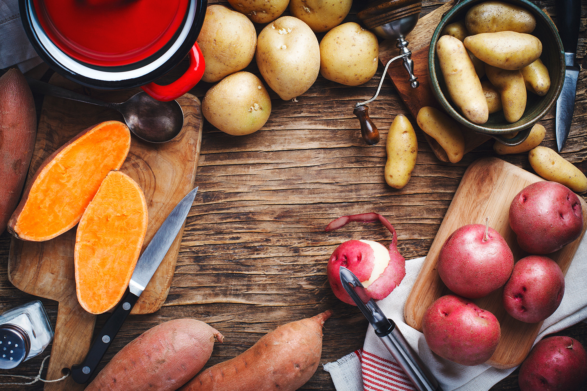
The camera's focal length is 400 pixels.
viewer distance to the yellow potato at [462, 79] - 34.3 centimetres
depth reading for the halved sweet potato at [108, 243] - 35.5 centimetres
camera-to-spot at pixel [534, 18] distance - 34.7 centimetres
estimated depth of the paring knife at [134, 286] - 36.9 centimetres
